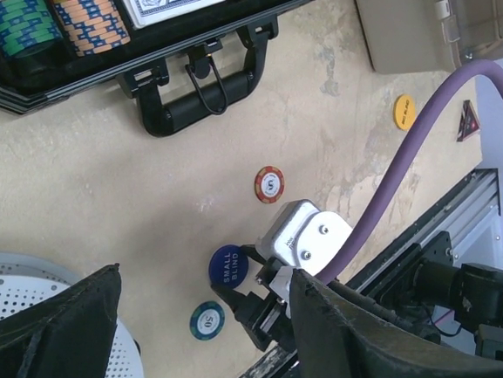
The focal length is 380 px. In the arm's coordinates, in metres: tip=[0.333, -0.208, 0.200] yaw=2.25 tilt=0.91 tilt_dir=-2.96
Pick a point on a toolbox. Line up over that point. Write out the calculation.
Toolbox: pixel (33, 70)
Going straight down, the gripper lands at: (91, 226)
Error right in the picture: about -0.044 m
Error up in the picture: about 0.108 m
Picture right, in the arm's axes = (cos(yaw), sin(yaw)) = (cos(2.25), sin(2.25)) = (-0.628, 0.778)
Picture up, in the arm's axes = (-sin(yaw), cos(yaw)) = (-0.778, -0.628)
Move = error right * picture right + error up * picture up = -0.044 * (-0.628, 0.778) + 0.108 * (-0.778, -0.628) = (-0.056, -0.102) m
New position = tip + move = (0.333, -0.208) + (-0.056, -0.102) = (0.277, -0.310) m
Distance to move = sqrt((-0.056)^2 + (-0.102)^2) = 0.116 m
Already lined up (within 0.02 m)? 0.116 >= 0.02, so no
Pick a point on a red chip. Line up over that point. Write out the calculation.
Red chip: pixel (269, 178)
Going straight down, the gripper lands at: (91, 226)
Error right in the picture: about 0.187 m
Error up in the picture: about 0.042 m
Picture right, in the arm's axes = (cos(yaw), sin(yaw)) = (cos(2.25), sin(2.25)) = (-0.628, 0.778)
Picture up, in the arm's axes = (-sin(yaw), cos(yaw)) = (-0.778, -0.628)
Move = error right * picture right + error up * picture up = 0.187 * (-0.628, 0.778) + 0.042 * (-0.778, -0.628) = (-0.150, 0.119) m
New position = tip + move = (0.333, -0.208) + (-0.150, 0.119) = (0.183, -0.089) m
Distance to move = sqrt((-0.150)^2 + 0.119^2) = 0.191 m
Already lined up (within 0.02 m)? 0.191 >= 0.02, so no
